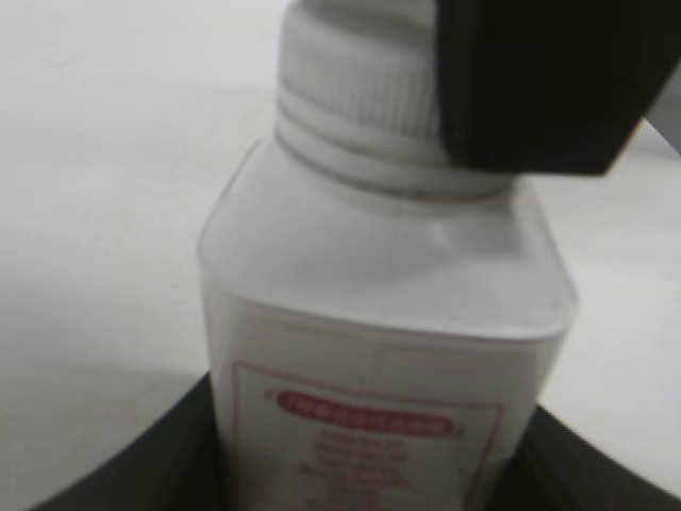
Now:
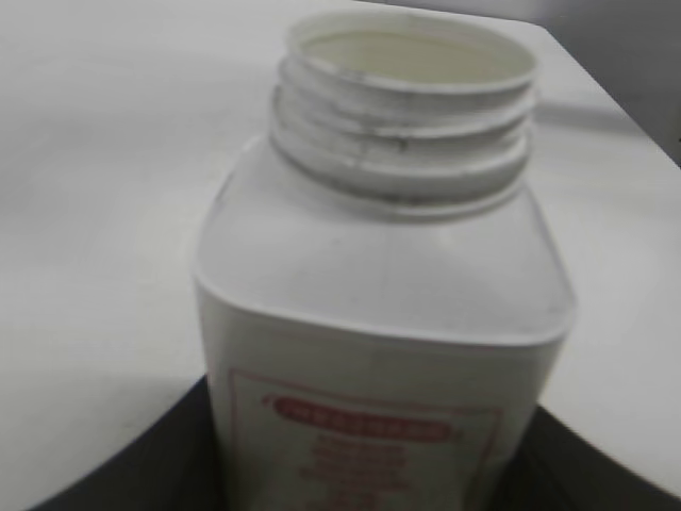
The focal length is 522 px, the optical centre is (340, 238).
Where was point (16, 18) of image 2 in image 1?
[47, 21]
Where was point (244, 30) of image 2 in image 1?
[269, 36]
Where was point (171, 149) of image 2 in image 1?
[198, 152]
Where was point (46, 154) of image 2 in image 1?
[76, 154]
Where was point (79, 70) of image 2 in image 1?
[108, 73]
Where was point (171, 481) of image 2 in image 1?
on the gripper
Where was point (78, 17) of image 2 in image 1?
[107, 21]
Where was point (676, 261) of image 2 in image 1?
out of view
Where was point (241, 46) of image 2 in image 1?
[265, 52]
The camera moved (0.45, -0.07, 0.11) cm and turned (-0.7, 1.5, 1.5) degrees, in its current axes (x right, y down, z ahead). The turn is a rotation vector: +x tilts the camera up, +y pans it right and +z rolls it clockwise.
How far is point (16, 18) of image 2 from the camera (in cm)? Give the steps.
Same point in image 1: (47, 21)
Lens distortion: small
With the camera's turn undone = (47, 21) rotated by (0.7, -1.5, -1.5) degrees = (21, 18)
Shift in x = 21 − 16 = 5 px, too small to triangulate
Depth by eye ≈ 44.7 cm
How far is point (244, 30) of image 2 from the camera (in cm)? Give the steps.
Same point in image 1: (269, 36)
Lens distortion: small
With the camera's turn undone = (269, 36) rotated by (0.7, -1.5, -1.5) degrees = (249, 30)
Shift in x = 249 − 244 = 5 px, too small to triangulate
Depth by eye ≈ 48.8 cm
